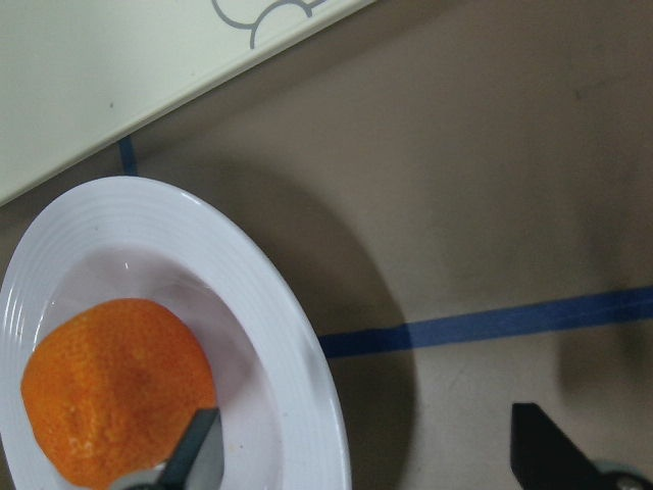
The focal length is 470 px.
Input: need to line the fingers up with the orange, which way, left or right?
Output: Left.
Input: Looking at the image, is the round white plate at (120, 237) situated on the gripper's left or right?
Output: Left.
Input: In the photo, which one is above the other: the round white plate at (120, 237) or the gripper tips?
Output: The round white plate at (120, 237).
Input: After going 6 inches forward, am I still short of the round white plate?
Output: No.
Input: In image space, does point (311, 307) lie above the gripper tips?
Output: Yes.
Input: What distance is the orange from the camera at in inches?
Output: Approx. 7 inches.
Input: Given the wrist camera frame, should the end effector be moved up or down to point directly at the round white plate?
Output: Up.
